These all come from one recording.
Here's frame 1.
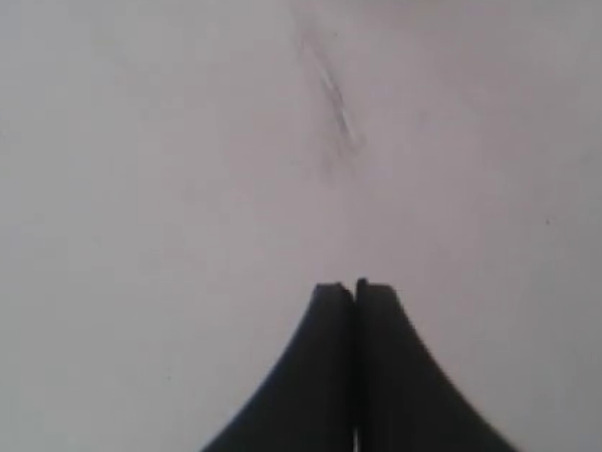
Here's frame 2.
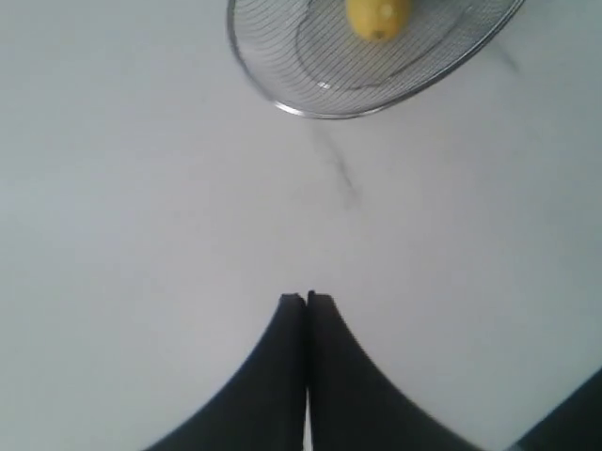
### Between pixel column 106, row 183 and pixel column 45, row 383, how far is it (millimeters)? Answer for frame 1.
~92 millimeters

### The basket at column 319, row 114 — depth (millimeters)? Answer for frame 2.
~386 millimeters

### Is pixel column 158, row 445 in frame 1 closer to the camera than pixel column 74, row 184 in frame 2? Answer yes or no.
yes

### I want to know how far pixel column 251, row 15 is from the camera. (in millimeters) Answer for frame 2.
~434 millimeters

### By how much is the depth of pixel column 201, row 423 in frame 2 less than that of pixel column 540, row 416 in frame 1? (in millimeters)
230 millimeters

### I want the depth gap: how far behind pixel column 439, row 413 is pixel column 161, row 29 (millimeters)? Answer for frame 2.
~130 millimeters

